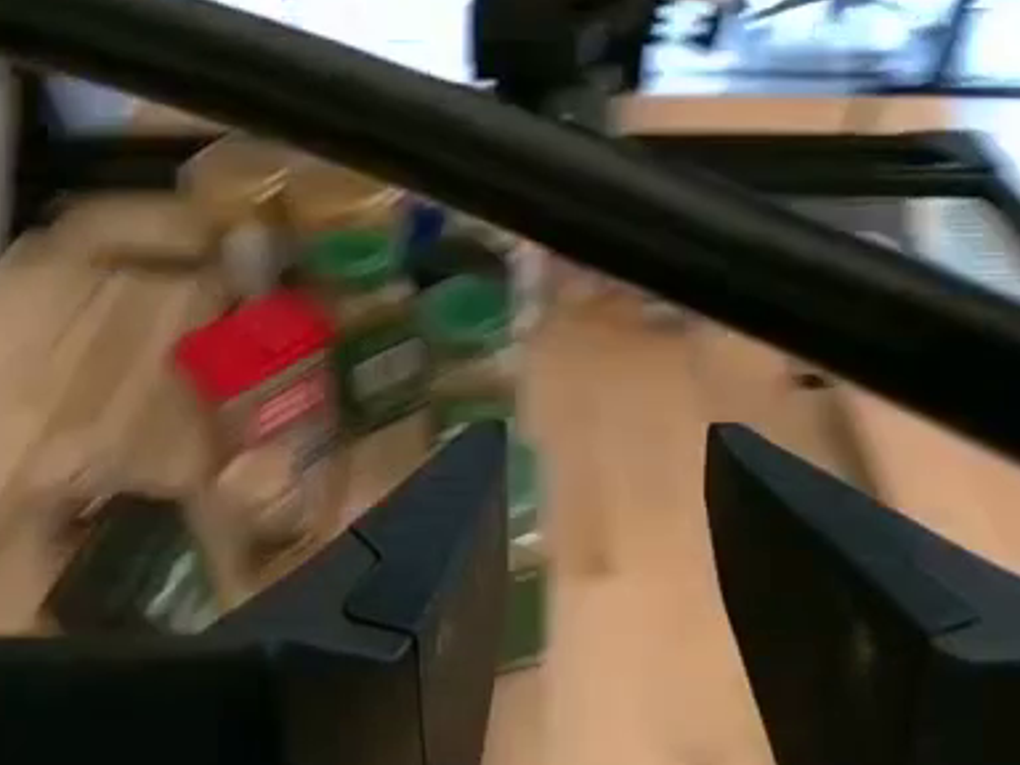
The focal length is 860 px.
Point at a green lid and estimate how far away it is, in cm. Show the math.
Position in the image: (466, 304)
Opposite edges: (421, 313), (508, 313)
Size in the image = 508 − 421 = 87 px
Physical size ≈ 3.9 cm
Depth = focal length × physical size ÷ size in the image = 860 × 3.9 ÷ 87 = 38.6 cm
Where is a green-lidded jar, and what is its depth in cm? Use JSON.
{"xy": [351, 264], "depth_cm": 40.7}
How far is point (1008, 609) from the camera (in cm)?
6.1
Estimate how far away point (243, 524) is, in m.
0.364
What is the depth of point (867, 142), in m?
0.716
